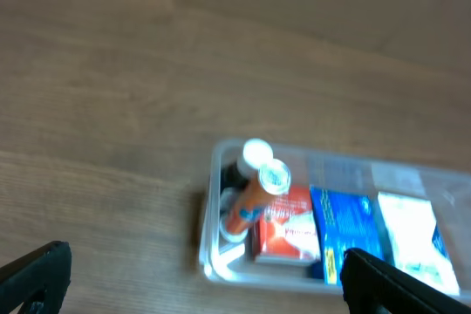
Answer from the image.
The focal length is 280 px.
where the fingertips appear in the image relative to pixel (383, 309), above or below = above
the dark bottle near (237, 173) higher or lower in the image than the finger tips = higher
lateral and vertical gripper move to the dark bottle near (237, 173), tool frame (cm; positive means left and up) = -3.2, -6.4
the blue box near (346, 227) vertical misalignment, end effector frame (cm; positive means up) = -14.8
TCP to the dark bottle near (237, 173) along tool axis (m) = 0.173
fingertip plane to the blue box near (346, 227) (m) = 0.193
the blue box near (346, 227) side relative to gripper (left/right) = right
